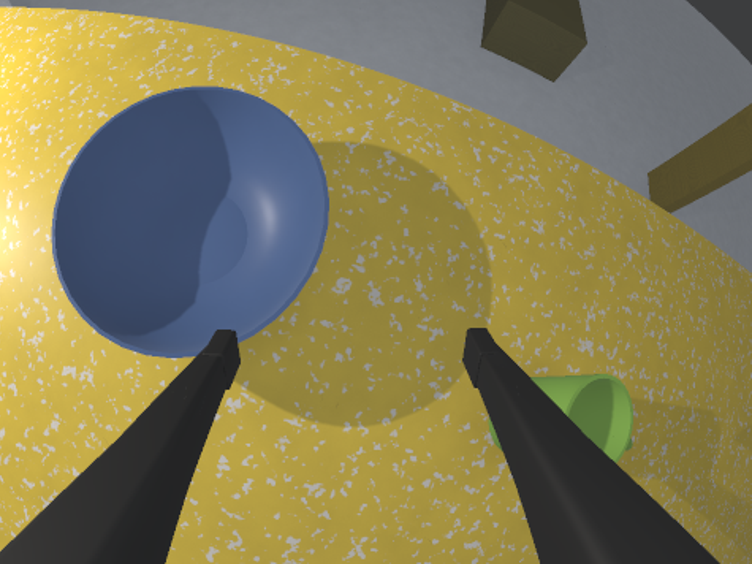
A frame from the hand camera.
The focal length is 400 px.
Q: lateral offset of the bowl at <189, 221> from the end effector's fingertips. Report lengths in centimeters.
12.8 cm left
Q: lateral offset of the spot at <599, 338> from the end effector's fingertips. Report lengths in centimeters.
24.4 cm right
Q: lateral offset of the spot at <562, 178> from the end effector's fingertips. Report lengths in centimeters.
22.6 cm right
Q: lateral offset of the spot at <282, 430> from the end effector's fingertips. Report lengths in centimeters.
4.9 cm left
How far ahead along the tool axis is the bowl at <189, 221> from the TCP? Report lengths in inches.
6.5 in
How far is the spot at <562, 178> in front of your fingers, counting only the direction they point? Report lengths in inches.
10.2 in
